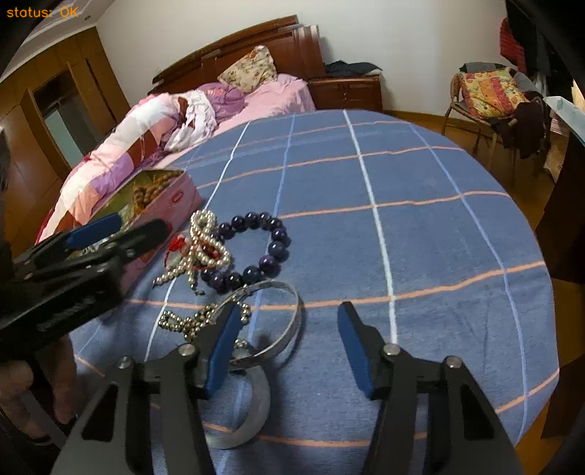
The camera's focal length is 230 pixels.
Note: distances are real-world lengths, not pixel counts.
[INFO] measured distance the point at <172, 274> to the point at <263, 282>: 9.4 centimetres
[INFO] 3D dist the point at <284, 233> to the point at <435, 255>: 11.9 centimetres
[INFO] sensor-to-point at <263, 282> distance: 16.4 centimetres
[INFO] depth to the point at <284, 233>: 18.1 centimetres
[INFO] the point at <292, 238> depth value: 18.5 centimetres
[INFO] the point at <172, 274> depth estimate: 19.2 centimetres
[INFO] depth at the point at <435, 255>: 13.5 centimetres
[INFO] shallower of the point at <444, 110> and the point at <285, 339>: the point at <285, 339>
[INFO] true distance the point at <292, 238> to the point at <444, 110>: 214.8 centimetres
